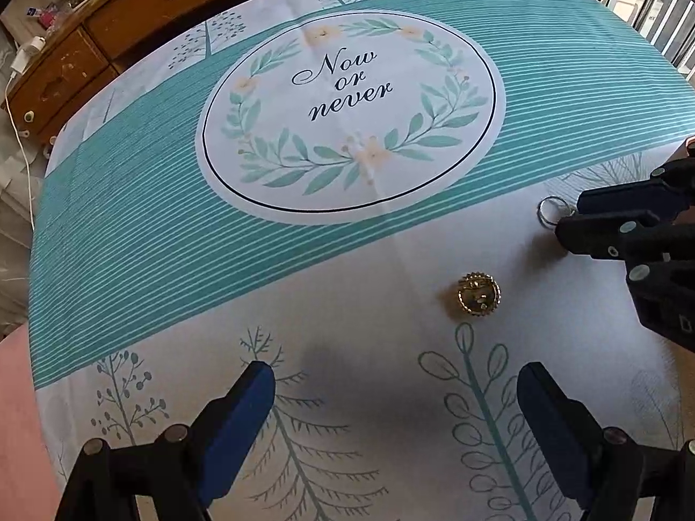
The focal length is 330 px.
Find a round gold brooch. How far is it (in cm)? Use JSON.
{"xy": [479, 295], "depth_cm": 13.7}
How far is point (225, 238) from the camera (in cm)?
15.6
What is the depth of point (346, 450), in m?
0.126
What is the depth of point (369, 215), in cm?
15.4
